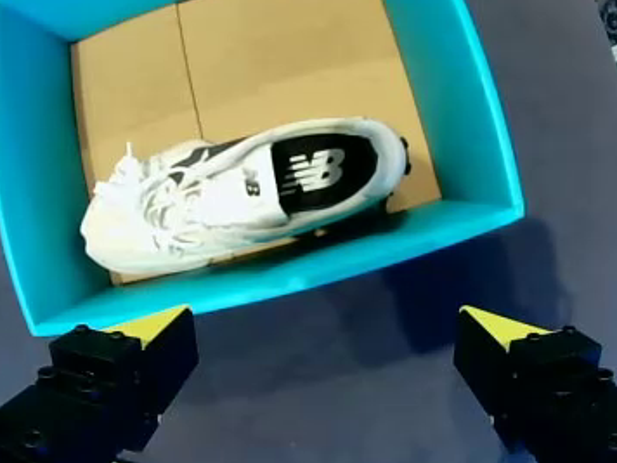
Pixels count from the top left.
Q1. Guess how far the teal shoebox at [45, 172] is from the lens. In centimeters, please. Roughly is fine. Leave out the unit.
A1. 28

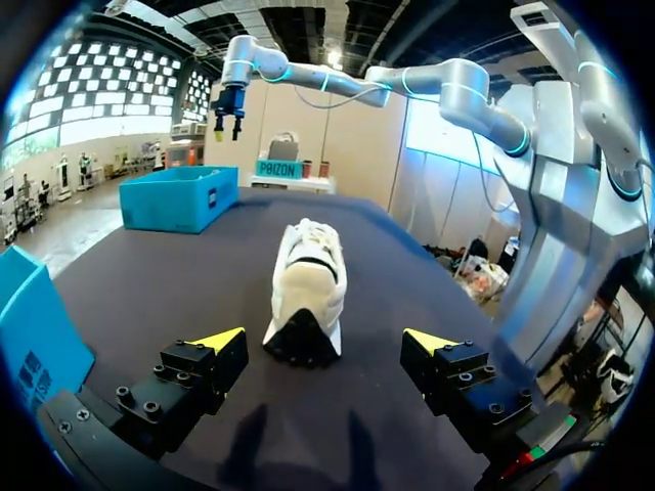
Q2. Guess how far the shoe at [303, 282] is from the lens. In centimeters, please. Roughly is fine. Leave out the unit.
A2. 19

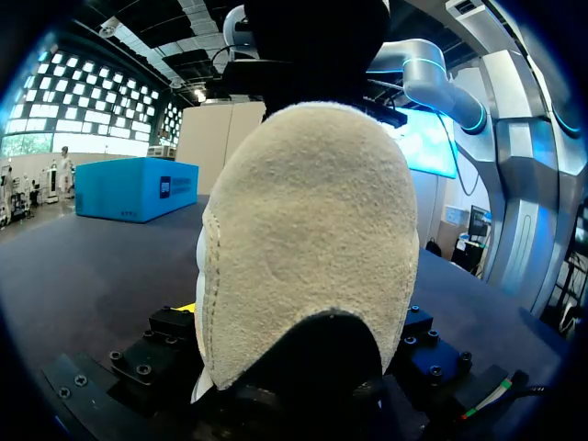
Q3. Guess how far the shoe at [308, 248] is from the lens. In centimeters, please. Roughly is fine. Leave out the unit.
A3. 5

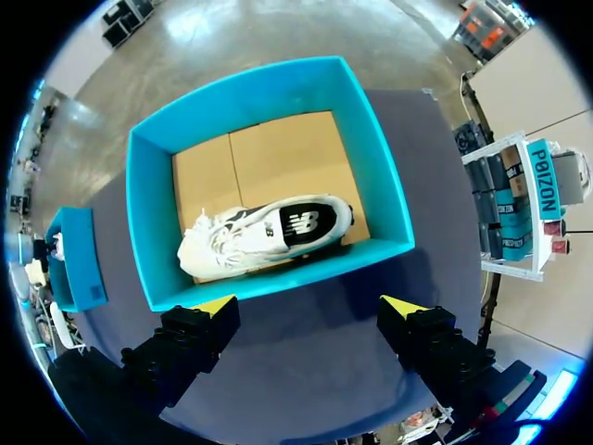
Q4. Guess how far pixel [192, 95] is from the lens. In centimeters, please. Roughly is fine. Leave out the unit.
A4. 20

